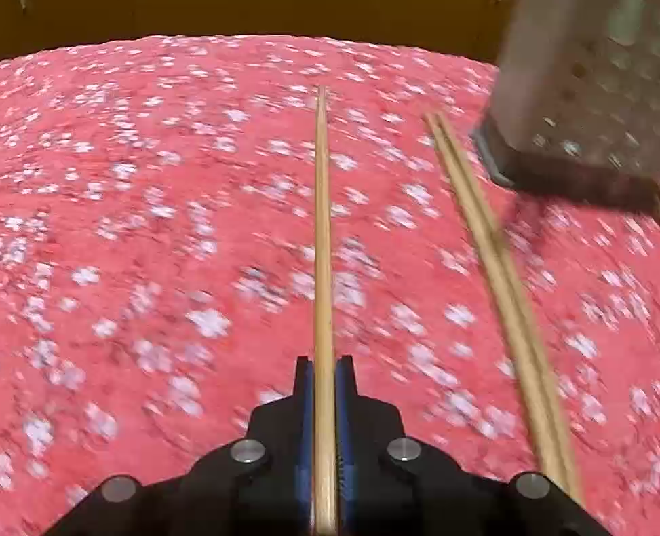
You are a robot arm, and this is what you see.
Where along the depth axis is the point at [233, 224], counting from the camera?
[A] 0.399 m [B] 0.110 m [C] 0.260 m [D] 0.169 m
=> D
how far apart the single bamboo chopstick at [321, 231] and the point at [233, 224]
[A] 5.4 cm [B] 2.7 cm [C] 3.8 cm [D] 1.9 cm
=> C
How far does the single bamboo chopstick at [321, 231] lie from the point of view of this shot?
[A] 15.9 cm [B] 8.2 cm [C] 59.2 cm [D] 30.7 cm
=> A
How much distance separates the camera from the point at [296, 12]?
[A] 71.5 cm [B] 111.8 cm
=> B
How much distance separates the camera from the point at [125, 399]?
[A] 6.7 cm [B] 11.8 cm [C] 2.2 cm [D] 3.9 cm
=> B
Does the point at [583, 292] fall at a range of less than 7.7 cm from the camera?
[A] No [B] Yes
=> A
